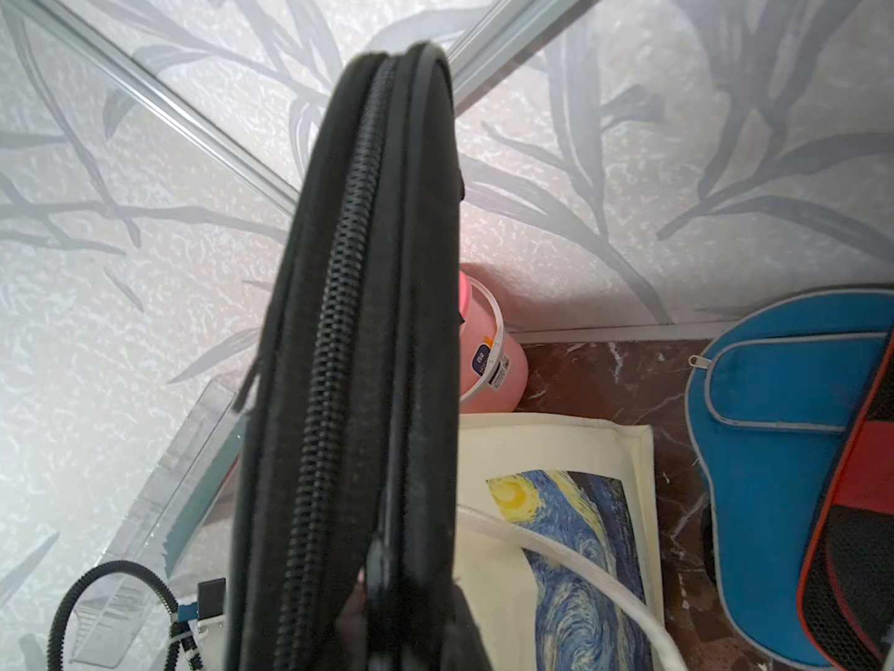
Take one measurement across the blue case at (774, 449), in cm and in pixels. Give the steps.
Actual span ≈ 27.7 cm
Opposite edges: (740, 633), (804, 295)
Apparent span = sqrt((804 - 740)^2 + (633 - 295)^2) = 344 px
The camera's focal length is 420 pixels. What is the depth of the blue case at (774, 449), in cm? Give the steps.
Depth = focal length * actual span / apparent span = 420 * 27.7 / 344 = 33.8 cm
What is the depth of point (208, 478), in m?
0.625
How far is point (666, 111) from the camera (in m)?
0.320
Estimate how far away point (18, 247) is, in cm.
55.1
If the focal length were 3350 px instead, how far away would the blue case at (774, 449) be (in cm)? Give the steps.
Depth = focal length * actual span / apparent span = 3350 * 27.7 / 344 = 269.8 cm
